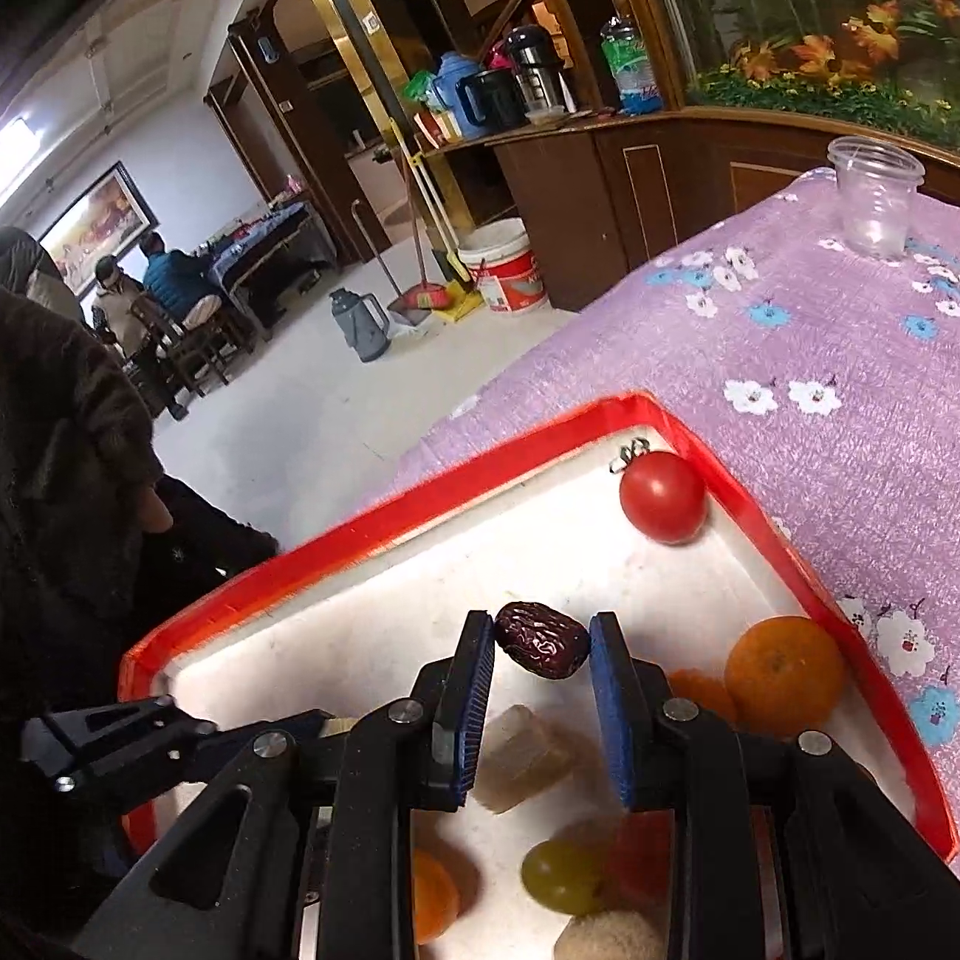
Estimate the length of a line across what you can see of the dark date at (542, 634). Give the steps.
Physical span ≈ 1.8 cm
Opposite edges: (526, 668), (555, 610)
Span in the image = √((555 - 526)² + (668 - 610)²) = 65 px
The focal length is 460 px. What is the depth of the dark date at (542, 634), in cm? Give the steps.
Depth = focal length × physical span / span in the image = 460 × 1.8 / 65 = 12.7 cm
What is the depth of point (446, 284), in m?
1.93
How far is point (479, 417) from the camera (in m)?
0.22
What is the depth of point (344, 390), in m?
1.84
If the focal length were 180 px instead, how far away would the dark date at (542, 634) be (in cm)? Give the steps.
Depth = focal length × physical span / span in the image = 180 × 1.8 / 65 = 5.0 cm
